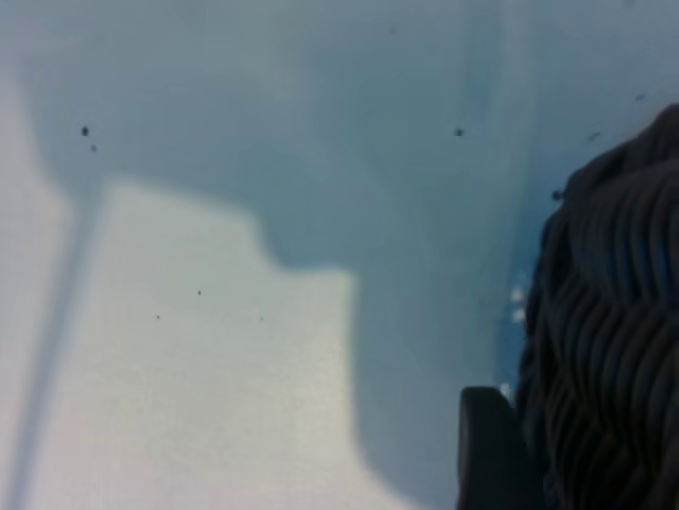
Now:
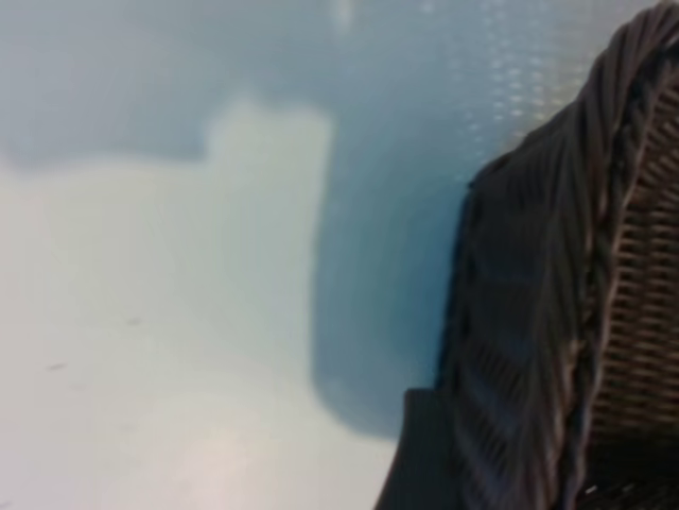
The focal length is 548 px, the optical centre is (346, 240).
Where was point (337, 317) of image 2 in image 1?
out of view
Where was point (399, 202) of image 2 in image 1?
out of view
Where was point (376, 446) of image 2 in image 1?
out of view
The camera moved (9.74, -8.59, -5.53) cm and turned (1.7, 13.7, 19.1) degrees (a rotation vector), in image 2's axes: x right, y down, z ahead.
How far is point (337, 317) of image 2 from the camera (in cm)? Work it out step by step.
Match in image 1: out of view, so can't triangulate
Depth ≈ 24.0 cm
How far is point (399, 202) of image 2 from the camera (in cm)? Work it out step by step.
Match in image 1: out of view, so can't triangulate
Depth ≈ 24.0 cm
